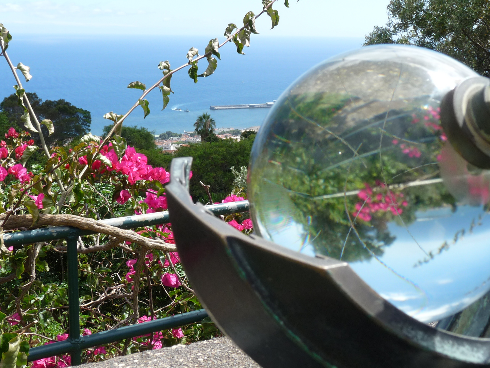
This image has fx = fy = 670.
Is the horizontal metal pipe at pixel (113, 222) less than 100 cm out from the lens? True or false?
false
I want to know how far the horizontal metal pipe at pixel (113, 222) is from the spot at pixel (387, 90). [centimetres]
~102.3 cm
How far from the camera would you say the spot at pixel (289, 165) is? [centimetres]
~210.5 cm
